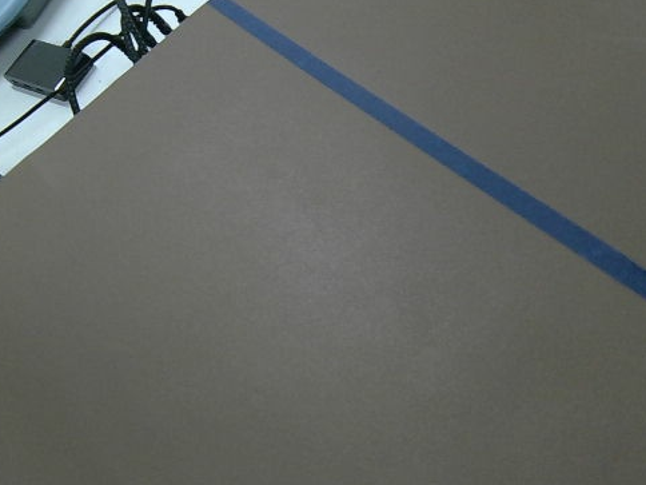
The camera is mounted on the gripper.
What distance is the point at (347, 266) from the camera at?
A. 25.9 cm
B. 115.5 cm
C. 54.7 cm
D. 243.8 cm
A
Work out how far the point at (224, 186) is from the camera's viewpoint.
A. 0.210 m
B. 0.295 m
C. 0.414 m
B
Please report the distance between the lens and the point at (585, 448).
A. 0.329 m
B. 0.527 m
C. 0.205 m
C
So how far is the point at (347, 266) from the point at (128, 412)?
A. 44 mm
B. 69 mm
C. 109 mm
C
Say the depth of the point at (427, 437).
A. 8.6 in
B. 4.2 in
A
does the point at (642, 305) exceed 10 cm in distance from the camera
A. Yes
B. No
A
